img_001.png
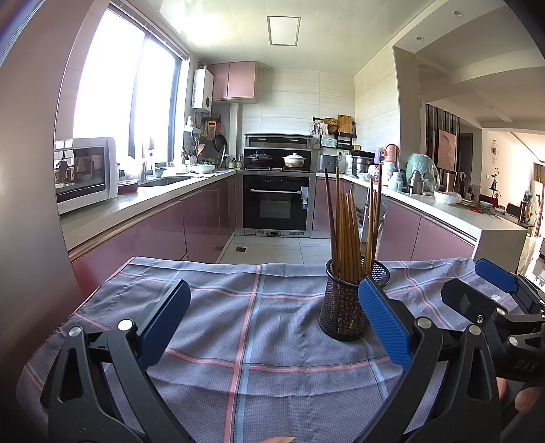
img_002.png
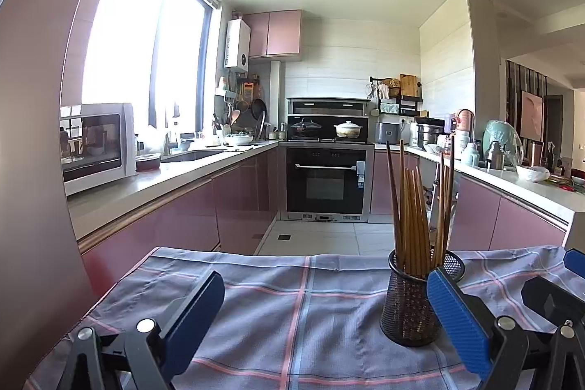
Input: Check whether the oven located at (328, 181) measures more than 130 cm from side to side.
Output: Nope.
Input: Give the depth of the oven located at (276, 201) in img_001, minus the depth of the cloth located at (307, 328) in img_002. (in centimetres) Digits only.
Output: 216
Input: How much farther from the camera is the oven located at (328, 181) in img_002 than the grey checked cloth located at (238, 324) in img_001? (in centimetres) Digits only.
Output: 217
